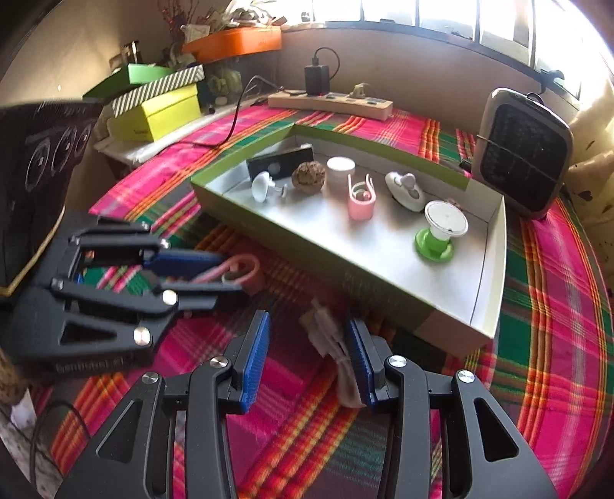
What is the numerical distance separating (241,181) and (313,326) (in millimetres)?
169

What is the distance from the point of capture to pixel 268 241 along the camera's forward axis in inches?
6.18

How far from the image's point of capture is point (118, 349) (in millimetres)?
62

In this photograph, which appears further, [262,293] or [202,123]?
[202,123]

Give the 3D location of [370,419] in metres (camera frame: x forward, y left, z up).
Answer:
(0.097, -0.034, -0.083)

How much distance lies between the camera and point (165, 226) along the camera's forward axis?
20.0 centimetres

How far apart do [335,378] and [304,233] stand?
0.11 m

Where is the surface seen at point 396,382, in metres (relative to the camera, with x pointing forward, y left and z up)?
(0.070, -0.032, -0.044)

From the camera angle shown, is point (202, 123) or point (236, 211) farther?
point (202, 123)

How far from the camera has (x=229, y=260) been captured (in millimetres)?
144

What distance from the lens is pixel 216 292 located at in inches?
4.74

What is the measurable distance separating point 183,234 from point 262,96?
527 mm

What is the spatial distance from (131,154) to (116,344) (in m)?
0.49

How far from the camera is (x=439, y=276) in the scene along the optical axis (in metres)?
0.15

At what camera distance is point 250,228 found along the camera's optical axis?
6.34 inches

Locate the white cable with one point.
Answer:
(330, 337)

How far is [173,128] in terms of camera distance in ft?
1.35

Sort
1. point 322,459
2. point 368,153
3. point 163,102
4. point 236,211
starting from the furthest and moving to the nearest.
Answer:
point 163,102, point 368,153, point 236,211, point 322,459
